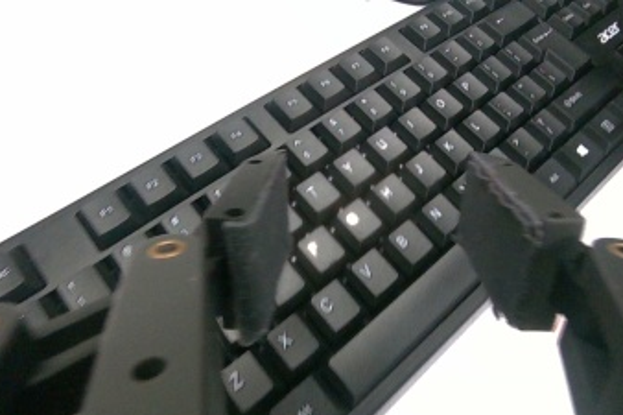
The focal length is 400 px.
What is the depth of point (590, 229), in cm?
18.8
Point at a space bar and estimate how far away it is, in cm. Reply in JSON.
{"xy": [369, 356], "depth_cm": 13.4}
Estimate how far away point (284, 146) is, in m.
0.166
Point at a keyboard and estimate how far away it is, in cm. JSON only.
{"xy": [476, 78], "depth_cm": 19.8}
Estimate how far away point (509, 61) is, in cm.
20.2
